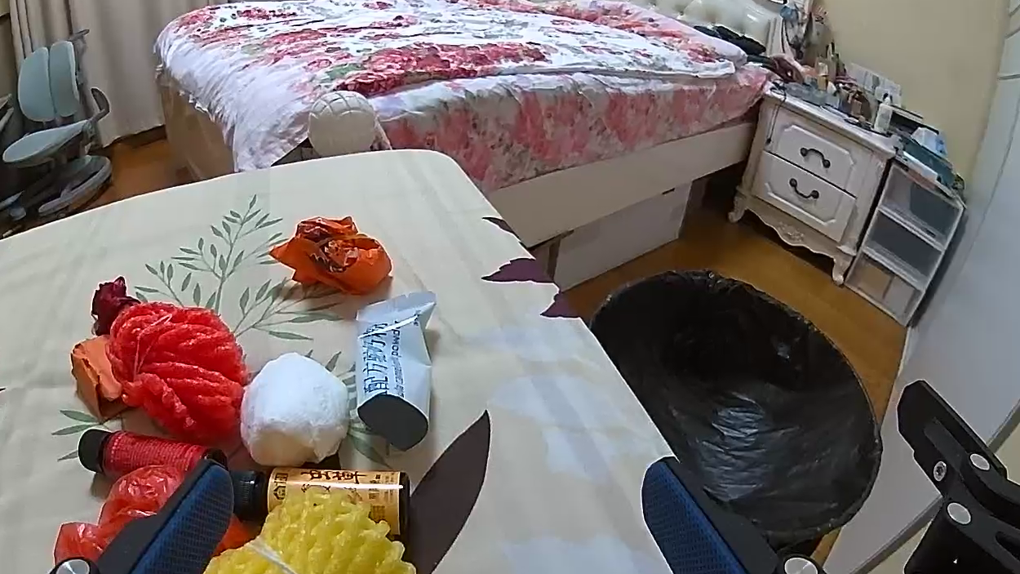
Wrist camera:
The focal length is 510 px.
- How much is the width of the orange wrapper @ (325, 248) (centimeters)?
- ~5.5 centimeters
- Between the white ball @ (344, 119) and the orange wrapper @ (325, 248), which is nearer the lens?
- the orange wrapper
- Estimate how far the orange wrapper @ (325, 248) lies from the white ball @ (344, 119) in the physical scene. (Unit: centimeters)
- ~39.3 centimeters
